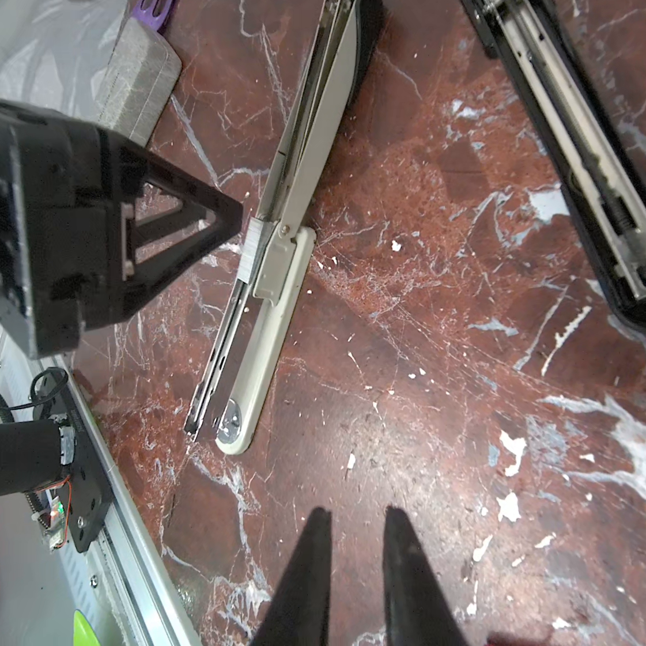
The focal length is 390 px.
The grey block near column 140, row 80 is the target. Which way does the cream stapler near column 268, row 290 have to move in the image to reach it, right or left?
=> left
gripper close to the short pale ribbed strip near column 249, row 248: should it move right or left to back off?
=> right
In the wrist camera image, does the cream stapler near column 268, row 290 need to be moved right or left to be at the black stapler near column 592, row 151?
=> right
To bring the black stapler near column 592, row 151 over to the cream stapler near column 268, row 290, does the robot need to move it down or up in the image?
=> down
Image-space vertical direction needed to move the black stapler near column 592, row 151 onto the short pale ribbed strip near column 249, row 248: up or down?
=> down
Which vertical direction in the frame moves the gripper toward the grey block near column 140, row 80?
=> up
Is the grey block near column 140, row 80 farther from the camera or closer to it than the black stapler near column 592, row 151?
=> farther
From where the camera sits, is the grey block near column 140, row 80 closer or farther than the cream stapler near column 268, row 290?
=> farther
